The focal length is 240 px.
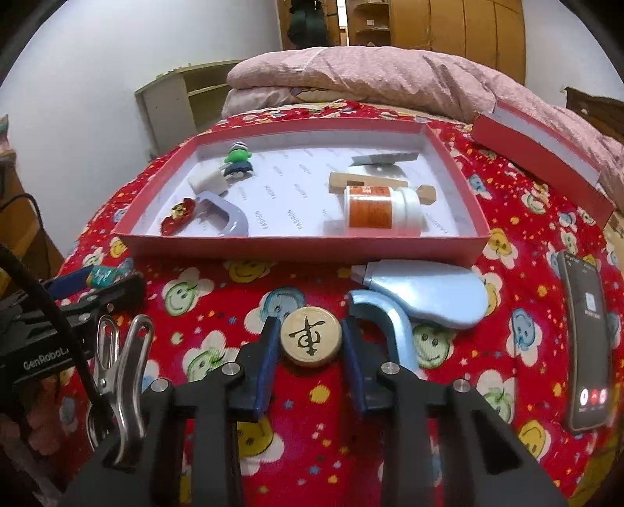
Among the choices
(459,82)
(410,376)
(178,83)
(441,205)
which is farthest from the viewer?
(178,83)

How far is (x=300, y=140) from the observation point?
24.2 cm

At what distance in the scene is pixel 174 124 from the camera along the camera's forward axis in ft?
3.386

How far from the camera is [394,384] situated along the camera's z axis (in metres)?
0.069

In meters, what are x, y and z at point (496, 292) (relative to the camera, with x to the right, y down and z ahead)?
(0.120, 0.020, 0.122)

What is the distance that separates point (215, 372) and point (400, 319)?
0.086m

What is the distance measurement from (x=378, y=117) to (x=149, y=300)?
1.446 feet

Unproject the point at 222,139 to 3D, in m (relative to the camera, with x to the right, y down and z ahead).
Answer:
(-0.110, -0.150, 0.252)

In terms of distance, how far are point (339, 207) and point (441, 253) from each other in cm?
8.4

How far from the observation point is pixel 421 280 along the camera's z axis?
0.402 ft

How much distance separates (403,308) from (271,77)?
77.6 centimetres

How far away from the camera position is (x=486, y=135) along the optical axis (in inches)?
10.02

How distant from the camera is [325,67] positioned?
0.537m

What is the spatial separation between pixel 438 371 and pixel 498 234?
12.3cm

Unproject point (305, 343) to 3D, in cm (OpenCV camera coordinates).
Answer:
(-0.3, 3.8, 10.7)

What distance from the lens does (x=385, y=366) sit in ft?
0.253

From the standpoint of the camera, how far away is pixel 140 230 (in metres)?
0.184

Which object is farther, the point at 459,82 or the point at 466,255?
the point at 459,82

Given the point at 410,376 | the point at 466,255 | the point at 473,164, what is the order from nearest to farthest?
the point at 410,376 → the point at 466,255 → the point at 473,164

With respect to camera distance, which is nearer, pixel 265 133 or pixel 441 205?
pixel 441 205

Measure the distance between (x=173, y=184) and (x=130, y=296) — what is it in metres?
0.153

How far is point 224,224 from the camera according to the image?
0.592ft

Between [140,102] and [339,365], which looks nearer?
[339,365]
